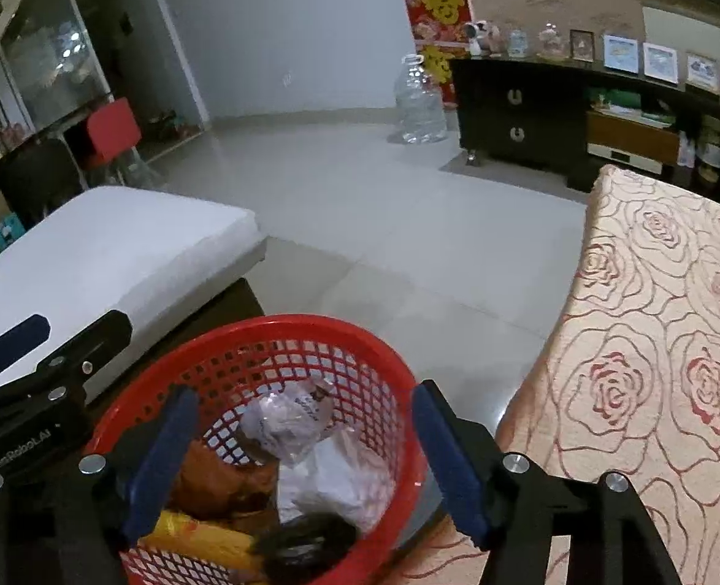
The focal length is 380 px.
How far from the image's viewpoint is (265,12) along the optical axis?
1.981 m

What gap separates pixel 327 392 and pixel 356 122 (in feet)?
7.293

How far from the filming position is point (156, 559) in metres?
0.156

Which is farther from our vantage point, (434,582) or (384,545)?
(434,582)

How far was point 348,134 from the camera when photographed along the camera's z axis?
80.01 inches

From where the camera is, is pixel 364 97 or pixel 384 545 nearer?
pixel 384 545

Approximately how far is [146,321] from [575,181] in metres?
1.372

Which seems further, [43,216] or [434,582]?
[43,216]

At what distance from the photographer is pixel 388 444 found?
22.3 cm

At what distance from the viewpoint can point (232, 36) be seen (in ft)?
7.489

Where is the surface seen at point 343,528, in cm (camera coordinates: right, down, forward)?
(-0.5, 13.4, 18.6)

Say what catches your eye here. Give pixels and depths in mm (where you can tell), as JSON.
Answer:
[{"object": "yellow wrapper", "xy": [198, 539], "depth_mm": 158}, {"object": "red mesh basket", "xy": [373, 359]}]

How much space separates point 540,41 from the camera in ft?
3.301

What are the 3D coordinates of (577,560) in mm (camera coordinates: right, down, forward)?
(53, 60, 60)

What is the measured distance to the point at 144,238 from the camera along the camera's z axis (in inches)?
19.39

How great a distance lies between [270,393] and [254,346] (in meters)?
0.042

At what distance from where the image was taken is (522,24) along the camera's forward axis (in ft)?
4.026

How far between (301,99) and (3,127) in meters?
2.280
